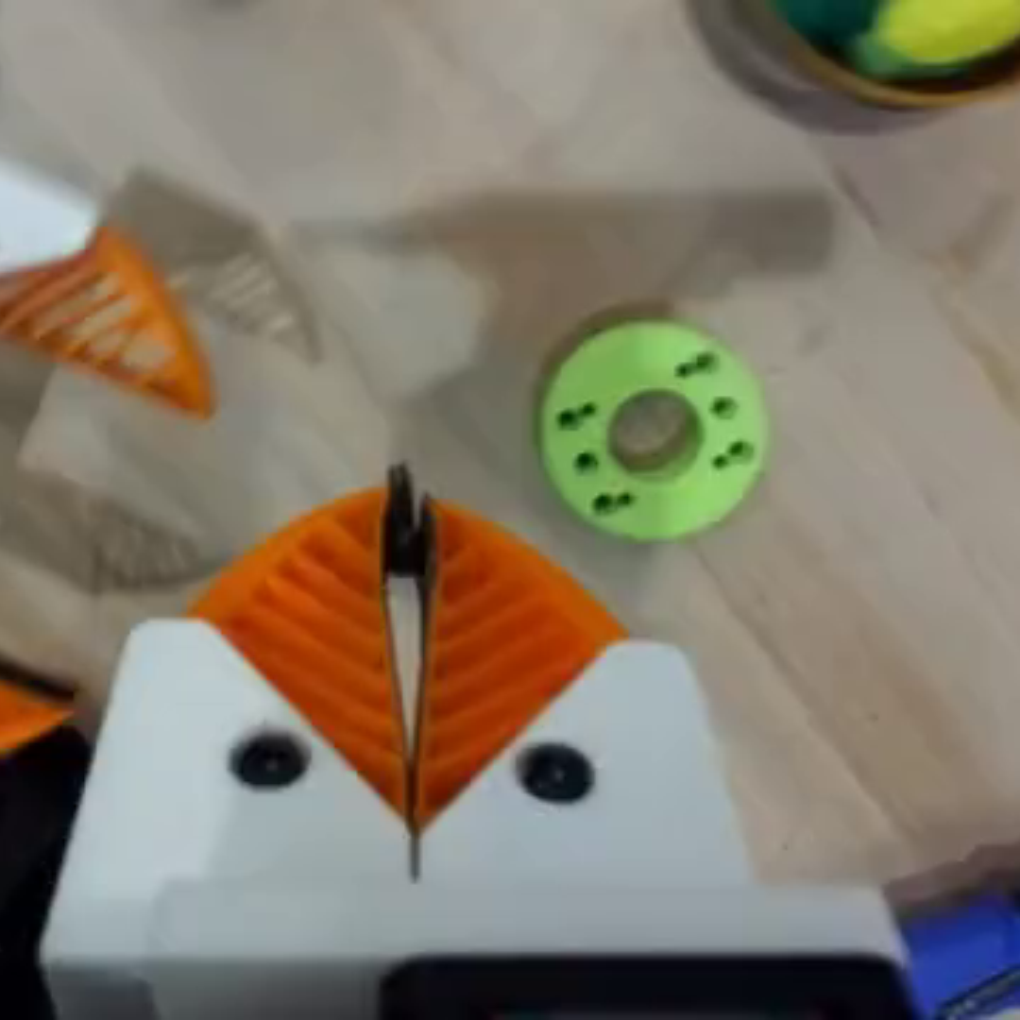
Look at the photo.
Operator: How wide does the green disc measure, in mm? Spell it out.
Robot: eighty-nine millimetres
